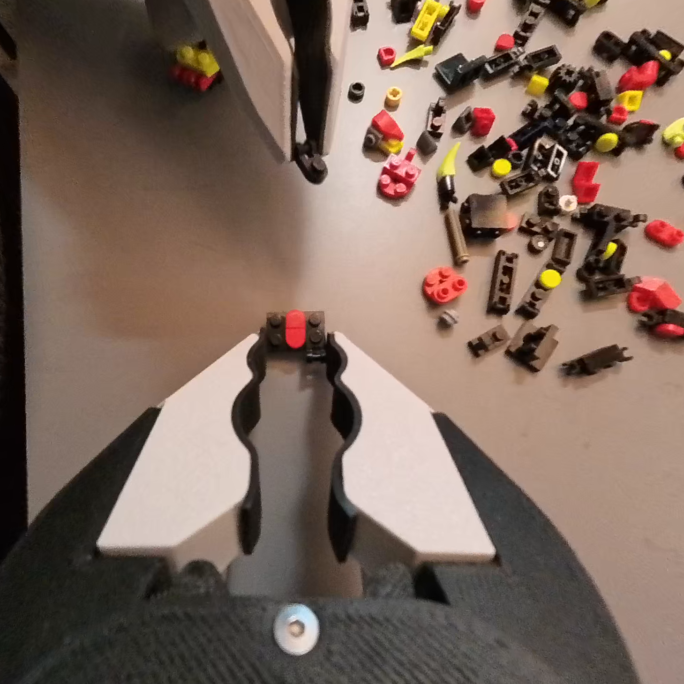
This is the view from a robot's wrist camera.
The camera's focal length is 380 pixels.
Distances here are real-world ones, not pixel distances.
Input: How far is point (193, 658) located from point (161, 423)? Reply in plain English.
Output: Looks like 2.0 inches.
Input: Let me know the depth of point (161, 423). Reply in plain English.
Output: 3.3 inches from the camera.
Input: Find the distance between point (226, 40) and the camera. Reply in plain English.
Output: 4.2 inches, roughly.
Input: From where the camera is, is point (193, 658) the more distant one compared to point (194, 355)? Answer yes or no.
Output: no
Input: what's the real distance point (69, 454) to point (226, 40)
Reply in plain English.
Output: Somewhere around 6.0 inches.
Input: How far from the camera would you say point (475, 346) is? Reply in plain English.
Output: Approximately 6.7 inches.
